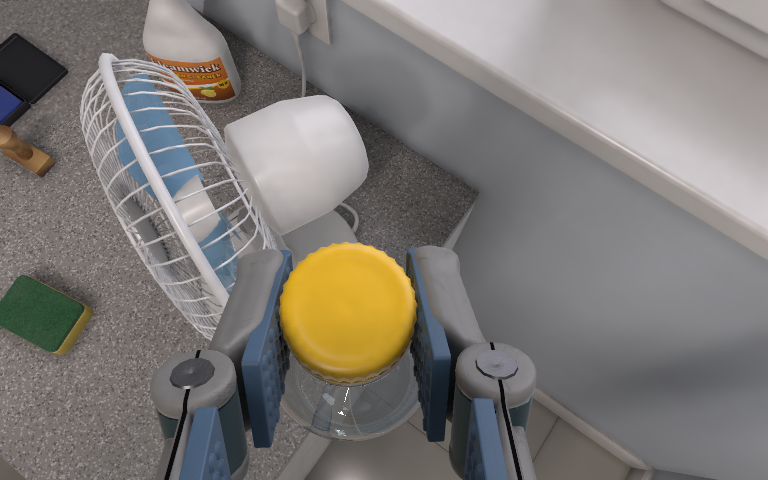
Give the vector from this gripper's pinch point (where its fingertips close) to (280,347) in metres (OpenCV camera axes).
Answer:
(-0.015, 0.005, -0.010)

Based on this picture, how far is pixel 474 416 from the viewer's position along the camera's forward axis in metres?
0.092

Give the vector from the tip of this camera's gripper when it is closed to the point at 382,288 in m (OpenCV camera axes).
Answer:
(0.008, -0.009, -0.014)

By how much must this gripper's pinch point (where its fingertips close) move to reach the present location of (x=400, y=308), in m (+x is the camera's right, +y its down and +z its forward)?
(0.012, -0.005, -0.016)

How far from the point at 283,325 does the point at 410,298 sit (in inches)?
1.12

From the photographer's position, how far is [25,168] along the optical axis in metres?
0.742

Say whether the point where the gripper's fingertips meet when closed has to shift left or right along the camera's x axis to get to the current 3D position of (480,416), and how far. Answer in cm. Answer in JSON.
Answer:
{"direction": "right", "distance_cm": 2.5}

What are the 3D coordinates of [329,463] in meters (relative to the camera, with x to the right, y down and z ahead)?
(-0.149, 0.613, 1.481)

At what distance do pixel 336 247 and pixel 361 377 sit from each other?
29mm

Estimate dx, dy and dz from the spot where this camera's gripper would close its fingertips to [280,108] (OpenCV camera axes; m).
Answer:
(-0.075, -0.126, 0.301)

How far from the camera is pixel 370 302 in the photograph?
11.9 cm

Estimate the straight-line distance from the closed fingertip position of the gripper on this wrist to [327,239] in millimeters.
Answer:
571

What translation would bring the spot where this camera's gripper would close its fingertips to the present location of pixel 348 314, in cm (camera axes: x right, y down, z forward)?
(0.1, -0.3, -1.6)

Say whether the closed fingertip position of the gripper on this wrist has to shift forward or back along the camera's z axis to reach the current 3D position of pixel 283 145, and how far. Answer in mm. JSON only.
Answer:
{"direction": "forward", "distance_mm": 284}

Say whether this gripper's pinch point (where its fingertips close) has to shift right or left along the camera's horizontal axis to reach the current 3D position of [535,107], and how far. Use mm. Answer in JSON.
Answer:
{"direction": "right", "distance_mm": 133}

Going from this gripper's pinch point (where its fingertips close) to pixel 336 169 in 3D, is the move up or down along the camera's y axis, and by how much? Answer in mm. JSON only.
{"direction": "up", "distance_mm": 76}

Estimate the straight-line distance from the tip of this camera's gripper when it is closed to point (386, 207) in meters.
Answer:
0.613

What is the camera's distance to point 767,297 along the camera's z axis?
0.558 metres

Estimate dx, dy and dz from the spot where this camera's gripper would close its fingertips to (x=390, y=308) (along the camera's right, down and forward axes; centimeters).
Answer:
(1.0, -0.5, -1.5)

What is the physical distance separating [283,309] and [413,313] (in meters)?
0.029
